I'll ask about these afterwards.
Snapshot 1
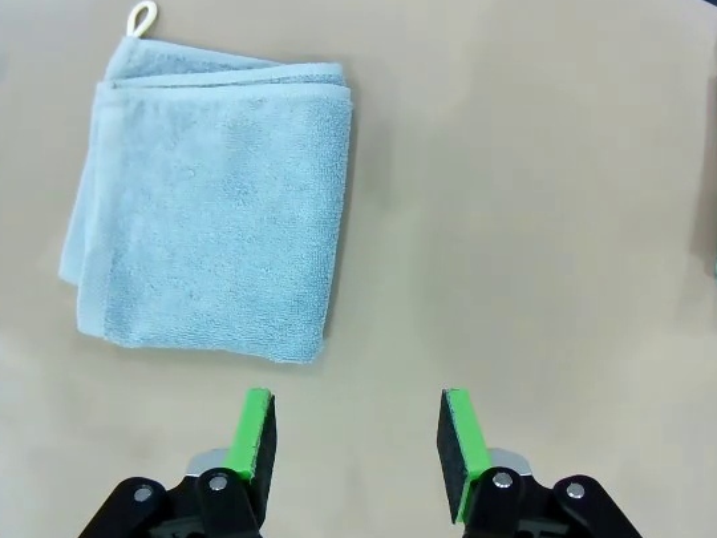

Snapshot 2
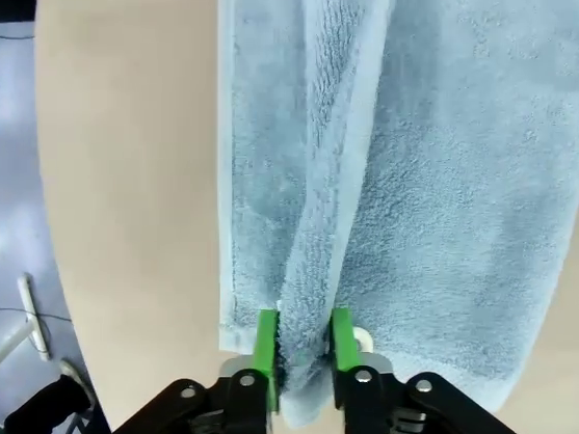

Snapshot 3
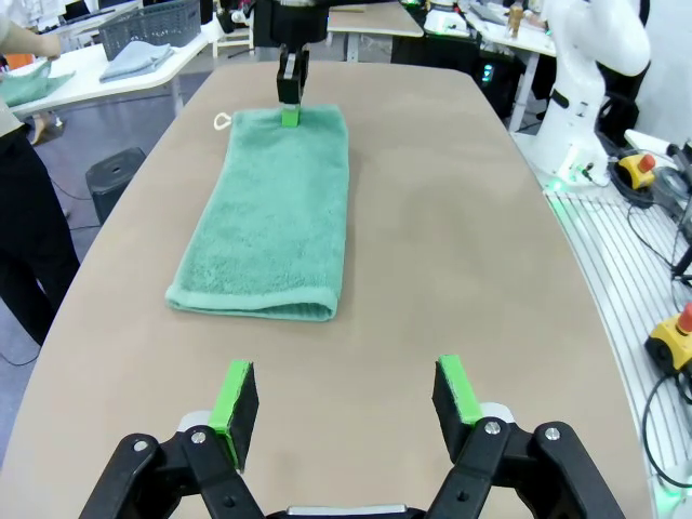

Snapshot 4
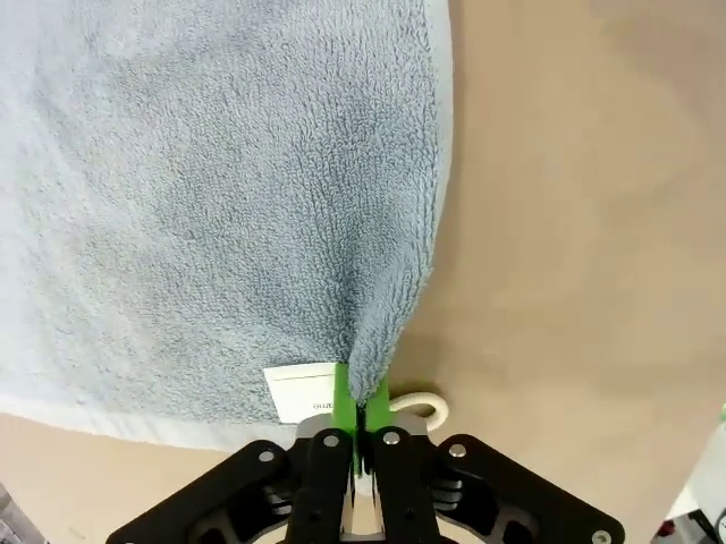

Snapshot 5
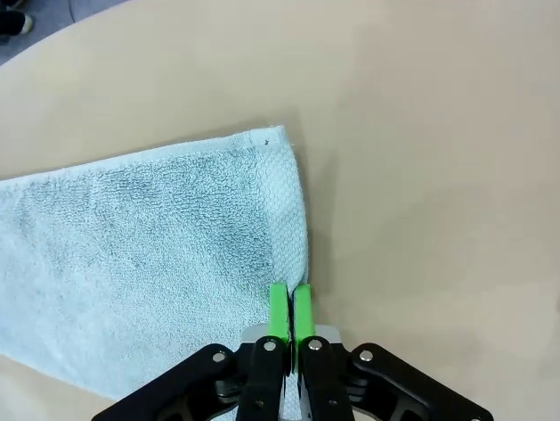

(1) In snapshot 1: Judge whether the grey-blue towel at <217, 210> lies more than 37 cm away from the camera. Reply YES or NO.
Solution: NO.
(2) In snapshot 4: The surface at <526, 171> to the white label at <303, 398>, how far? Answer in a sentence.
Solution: The real-world distance between the surface at <526, 171> and the white label at <303, 398> is approximately 13 cm.
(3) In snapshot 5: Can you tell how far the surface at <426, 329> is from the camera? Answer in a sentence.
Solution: The distance between the lens and the surface at <426, 329> is 15 cm.
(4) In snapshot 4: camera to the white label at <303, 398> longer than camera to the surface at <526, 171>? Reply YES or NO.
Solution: YES.
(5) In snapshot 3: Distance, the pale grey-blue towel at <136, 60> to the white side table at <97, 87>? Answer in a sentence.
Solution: The pale grey-blue towel at <136, 60> and the white side table at <97, 87> are 13 cm apart.
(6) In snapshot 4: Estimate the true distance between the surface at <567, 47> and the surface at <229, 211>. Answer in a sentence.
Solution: The estimated distance from the surface at <229, 211> to the surface at <567, 47> is 13 cm.
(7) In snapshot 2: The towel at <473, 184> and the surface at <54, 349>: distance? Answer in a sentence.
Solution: Between the towel at <473, 184> and the surface at <54, 349>, the distance is 204 cm.
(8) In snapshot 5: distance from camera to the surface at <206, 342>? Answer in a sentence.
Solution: Looking through the camera, the surface at <206, 342> is about 17 cm away.
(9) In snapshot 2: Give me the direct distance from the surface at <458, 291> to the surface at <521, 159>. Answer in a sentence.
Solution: The real-world distance between the surface at <458, 291> and the surface at <521, 159> is approximately 6 cm.
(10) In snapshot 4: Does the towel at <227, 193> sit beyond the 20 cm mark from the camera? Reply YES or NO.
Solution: NO.
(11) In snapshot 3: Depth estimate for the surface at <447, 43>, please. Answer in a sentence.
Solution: From the lens, the surface at <447, 43> is about 163 cm away.
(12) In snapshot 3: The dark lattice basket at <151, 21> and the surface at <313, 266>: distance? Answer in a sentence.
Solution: The estimated distance from the surface at <313, 266> to the dark lattice basket at <151, 21> is 102 cm.
